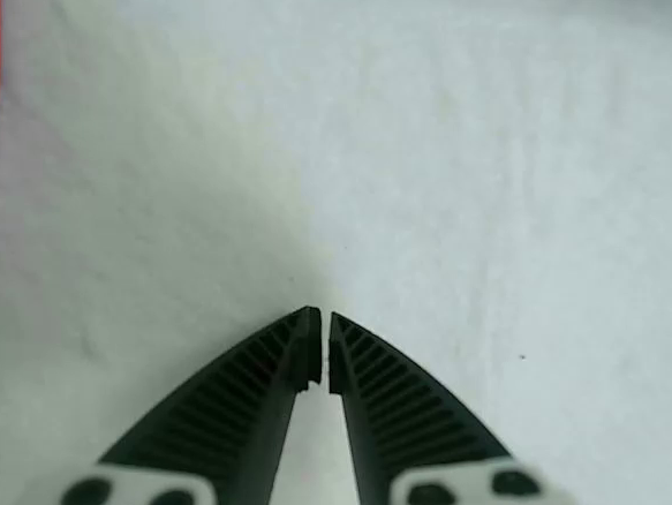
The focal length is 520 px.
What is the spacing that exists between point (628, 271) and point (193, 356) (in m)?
0.108

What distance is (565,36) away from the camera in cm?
11.9

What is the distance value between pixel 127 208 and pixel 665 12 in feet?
0.435

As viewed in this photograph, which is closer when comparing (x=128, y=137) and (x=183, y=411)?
(x=183, y=411)

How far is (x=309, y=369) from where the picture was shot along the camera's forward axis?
0.118 m

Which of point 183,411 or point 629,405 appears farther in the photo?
point 629,405

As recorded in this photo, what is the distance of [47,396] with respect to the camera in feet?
0.407

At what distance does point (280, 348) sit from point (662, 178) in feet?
0.327

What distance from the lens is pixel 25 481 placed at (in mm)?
127

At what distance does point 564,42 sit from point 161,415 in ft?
0.382

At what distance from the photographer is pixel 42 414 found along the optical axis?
0.124 metres

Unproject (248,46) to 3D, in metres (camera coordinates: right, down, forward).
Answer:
(-0.019, -0.045, 0.116)

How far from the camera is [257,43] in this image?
4.55 inches

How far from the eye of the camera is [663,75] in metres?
0.121

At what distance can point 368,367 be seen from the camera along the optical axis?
0.105 metres

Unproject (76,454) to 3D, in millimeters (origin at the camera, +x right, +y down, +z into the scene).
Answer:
(-62, 48, 126)

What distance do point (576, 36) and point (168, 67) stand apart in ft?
0.305

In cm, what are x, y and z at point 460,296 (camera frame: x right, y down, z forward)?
(3.0, 1.1, 12.6)

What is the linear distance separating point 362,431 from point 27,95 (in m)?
0.100

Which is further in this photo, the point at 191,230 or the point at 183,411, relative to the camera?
the point at 191,230

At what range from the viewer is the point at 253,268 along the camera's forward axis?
0.122m
